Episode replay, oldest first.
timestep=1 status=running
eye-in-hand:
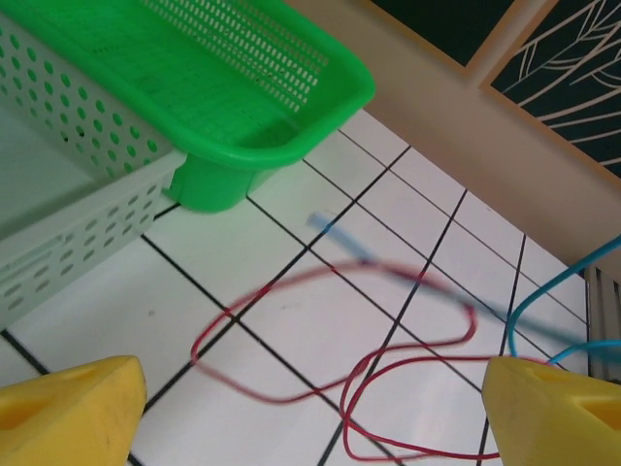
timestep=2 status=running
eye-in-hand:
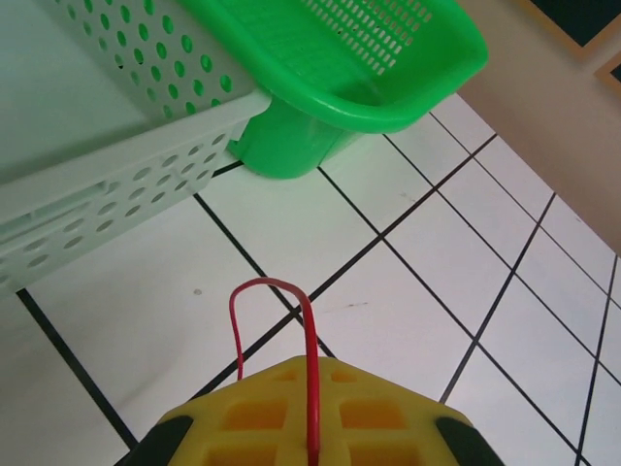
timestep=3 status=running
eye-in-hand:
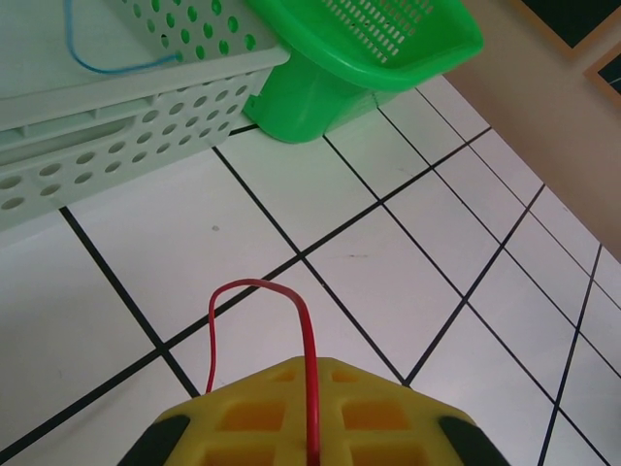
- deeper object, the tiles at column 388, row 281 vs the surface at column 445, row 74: the surface at column 445, row 74
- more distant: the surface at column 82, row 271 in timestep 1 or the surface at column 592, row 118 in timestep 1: the surface at column 592, row 118 in timestep 1
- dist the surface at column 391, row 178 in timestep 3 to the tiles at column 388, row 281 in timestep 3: 10.5 cm
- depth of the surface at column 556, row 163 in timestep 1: 51.9 cm
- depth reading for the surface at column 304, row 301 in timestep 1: 30.3 cm
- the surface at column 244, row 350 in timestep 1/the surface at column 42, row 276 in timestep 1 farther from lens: the surface at column 244, row 350 in timestep 1
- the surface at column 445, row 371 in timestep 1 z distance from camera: 31.7 cm
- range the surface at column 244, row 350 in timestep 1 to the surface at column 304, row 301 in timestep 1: 6.5 cm
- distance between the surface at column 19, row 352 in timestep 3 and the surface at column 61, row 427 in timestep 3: 3.4 cm
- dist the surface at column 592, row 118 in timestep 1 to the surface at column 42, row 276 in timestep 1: 59.3 cm
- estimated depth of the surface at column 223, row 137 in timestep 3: 25.1 cm
